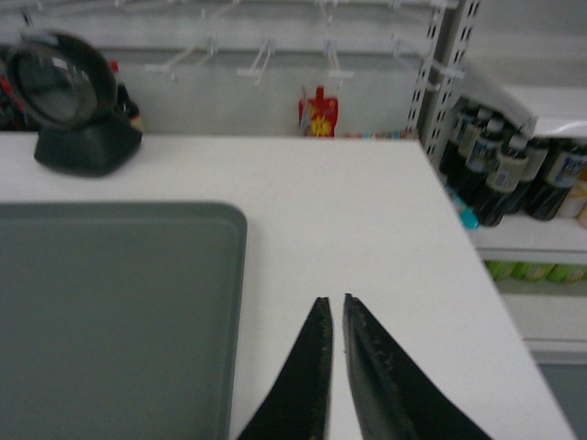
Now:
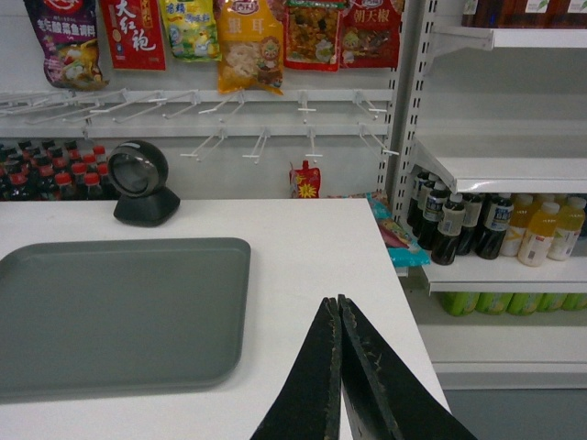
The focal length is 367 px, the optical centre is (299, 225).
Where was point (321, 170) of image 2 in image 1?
[339, 100]
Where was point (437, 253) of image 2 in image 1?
[481, 211]
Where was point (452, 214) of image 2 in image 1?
[511, 163]
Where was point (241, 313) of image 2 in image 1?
[229, 353]
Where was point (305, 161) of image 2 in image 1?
[320, 88]
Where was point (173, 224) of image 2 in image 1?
[130, 173]
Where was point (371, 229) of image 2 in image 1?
[431, 190]
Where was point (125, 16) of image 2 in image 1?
out of view
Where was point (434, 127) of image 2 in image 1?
[491, 46]
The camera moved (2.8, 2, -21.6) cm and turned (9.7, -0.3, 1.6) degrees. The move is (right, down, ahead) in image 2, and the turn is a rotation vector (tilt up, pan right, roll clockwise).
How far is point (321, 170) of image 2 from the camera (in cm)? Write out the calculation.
In image 1: (339, 100)
Lens distortion: small
Corrected for the turn = (339, 100) rotated by (-9.7, 0.3, -1.6) degrees = (337, 165)
Parallax in x = 337 - 321 = 16 px
Pixels from centre = 337 - 299 = 38 px
Depth = (focal length * move right - pixels from centre * move ahead) / parallax = (367 * 2.8 - 38 * (-21.6)) / 16 = (1027.6 - (-820.8)) / 16 = 1848.4 / 16 = 115.5 cm
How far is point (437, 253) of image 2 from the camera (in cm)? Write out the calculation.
In image 1: (481, 211)
Lens distortion: small
Corrected for the turn = (481, 211) rotated by (-9.7, 0.3, -1.6) degrees = (485, 268)
Parallax in x = 485 - 437 = 48 px
Pixels from centre = 485 - 299 = 186 px
Depth = (focal length * move right - pixels from centre * move ahead) / parallax = (367 * 2.8 - 186 * (-21.6)) / 48 = (1027.6 - (-4017.6)) / 48 = 5045.2 / 48 = 105.1 cm
